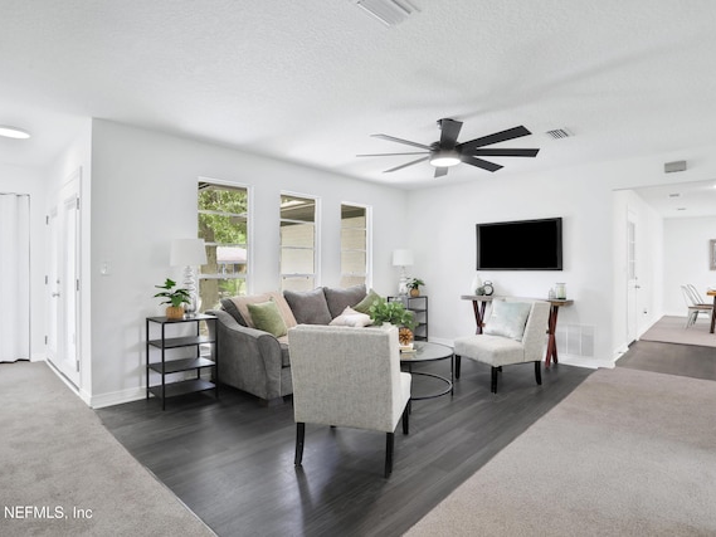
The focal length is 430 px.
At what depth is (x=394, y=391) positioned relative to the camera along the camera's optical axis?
2585mm

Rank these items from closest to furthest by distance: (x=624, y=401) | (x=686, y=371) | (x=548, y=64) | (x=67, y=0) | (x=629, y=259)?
(x=67, y=0)
(x=548, y=64)
(x=624, y=401)
(x=686, y=371)
(x=629, y=259)

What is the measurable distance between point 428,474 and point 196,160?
12.5 feet

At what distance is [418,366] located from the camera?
536 cm

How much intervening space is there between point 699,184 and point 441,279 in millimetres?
3478

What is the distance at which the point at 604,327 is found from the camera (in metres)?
5.41

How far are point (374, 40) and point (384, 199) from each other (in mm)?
4419

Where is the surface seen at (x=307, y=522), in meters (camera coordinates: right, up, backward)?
(-0.25, -1.25, -2.09)

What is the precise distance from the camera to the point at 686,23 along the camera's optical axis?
2370mm

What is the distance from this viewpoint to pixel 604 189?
17.6ft

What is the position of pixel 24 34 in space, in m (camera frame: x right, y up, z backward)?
(-1.94, 1.36, -2.48)

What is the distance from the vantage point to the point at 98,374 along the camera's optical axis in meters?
3.87

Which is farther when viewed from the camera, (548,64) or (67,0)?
(548,64)

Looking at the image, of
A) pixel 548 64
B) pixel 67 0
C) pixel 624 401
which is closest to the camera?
pixel 67 0

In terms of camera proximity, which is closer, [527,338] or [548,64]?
[548,64]

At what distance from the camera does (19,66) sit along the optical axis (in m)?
2.85

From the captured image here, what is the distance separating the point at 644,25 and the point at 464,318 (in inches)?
187

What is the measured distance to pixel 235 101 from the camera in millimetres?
3484

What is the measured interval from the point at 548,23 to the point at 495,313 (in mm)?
3285

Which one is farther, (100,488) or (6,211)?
(6,211)

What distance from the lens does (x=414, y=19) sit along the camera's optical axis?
235 cm

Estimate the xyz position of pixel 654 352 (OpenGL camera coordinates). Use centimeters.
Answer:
(434, -123, -625)

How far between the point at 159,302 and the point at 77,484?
2.05 metres
